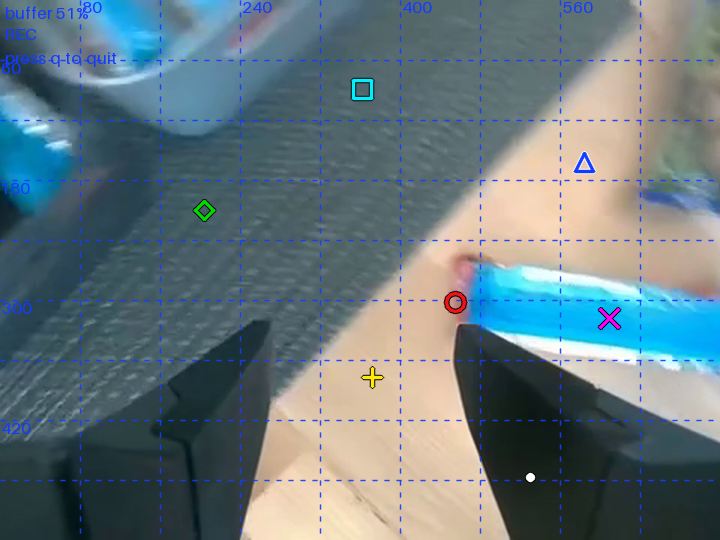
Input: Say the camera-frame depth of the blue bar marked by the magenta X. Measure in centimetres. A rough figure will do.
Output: 19
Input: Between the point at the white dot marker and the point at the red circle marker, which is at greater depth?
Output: point at the red circle marker
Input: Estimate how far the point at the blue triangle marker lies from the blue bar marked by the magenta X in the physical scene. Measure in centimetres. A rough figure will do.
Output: 7
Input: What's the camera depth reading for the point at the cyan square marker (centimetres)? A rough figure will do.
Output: 21
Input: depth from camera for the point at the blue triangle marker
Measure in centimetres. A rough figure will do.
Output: 21
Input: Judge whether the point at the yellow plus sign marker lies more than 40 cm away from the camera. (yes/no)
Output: No.
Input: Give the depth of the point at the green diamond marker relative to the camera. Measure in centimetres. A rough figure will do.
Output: 20
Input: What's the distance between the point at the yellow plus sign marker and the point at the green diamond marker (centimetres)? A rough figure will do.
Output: 10
